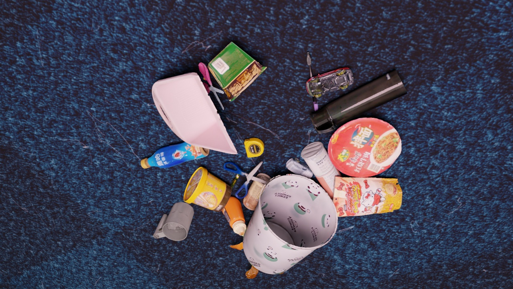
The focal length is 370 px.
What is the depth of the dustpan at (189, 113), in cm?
95.4
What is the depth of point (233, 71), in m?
0.857
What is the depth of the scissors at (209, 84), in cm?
95.9
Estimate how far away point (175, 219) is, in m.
1.196
